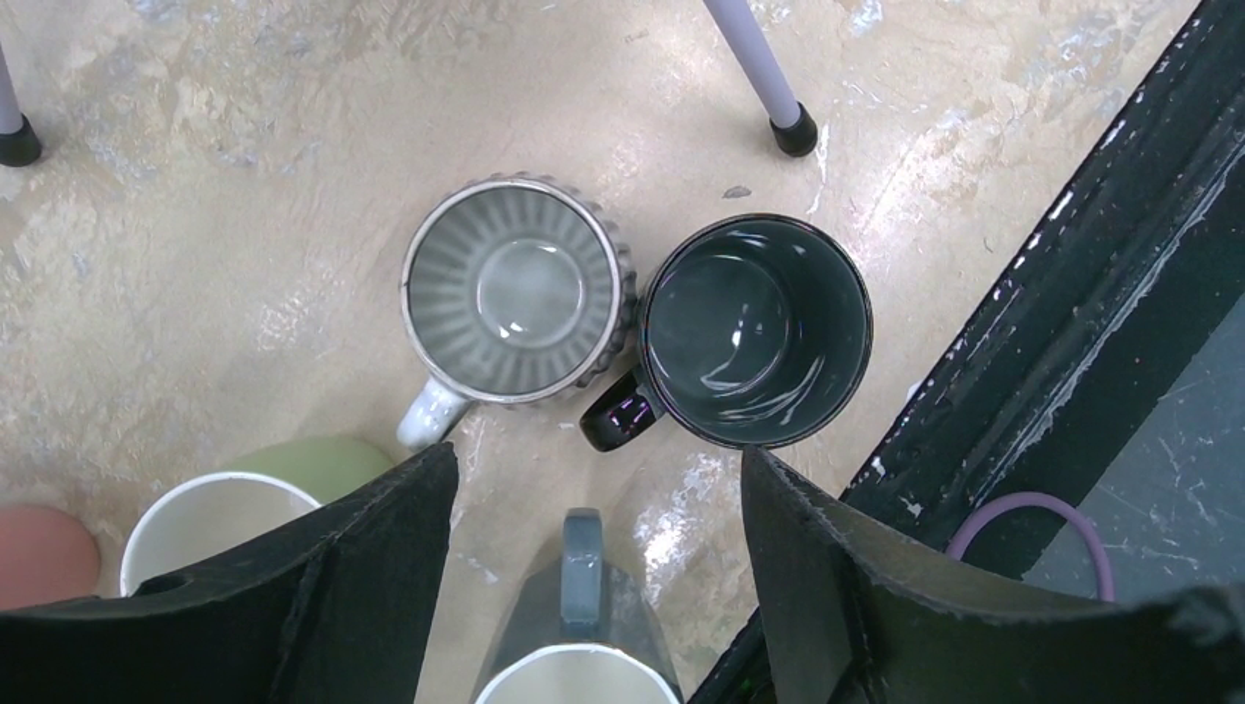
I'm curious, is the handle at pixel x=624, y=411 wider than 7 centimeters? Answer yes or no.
no
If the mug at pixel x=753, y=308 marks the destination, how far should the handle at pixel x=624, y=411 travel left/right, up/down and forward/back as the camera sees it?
right by 6.4 centimeters, up by 4.6 centimeters, forward by 7.0 centimeters
